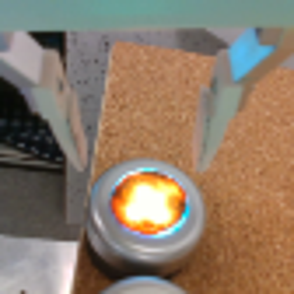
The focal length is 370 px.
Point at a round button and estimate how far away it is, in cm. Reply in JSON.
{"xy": [148, 204], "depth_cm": 20.1}
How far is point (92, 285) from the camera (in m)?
0.210
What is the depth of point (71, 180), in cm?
141.9
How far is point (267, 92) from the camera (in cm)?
35.2
